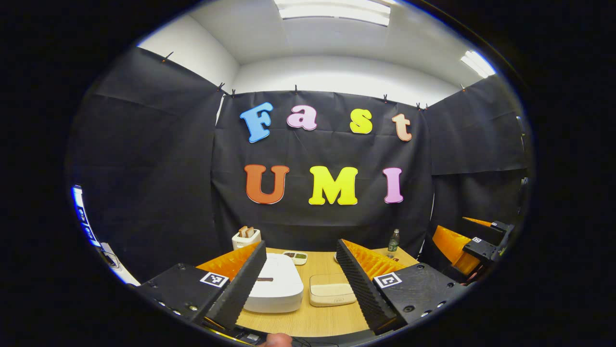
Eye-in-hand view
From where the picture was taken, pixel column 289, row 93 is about 109.1 cm away.
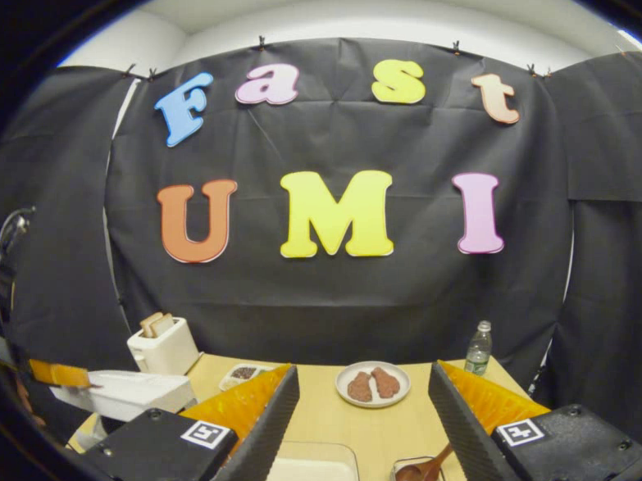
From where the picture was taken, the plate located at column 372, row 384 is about 60.2 cm away.
